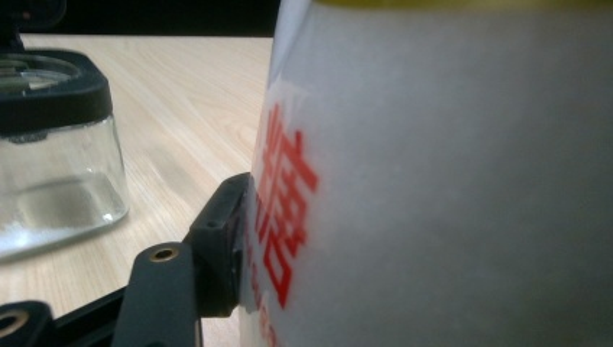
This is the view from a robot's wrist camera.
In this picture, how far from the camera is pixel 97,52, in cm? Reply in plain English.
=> The camera sees pixel 97,52 at a depth of 43.3 cm.
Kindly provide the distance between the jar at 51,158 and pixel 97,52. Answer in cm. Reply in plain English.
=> In the real scene, the jar at 51,158 and pixel 97,52 are separated by 37.5 cm, point to point.
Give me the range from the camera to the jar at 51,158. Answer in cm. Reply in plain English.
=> The jar at 51,158 lies at roughly 14.2 cm from the camera.
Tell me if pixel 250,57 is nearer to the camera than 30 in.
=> Yes.
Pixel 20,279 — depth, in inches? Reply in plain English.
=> The range from the camera to pixel 20,279 is 5.7 in.
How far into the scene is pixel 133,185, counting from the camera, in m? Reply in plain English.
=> Measured from the camera, pixel 133,185 is 0.214 m away.
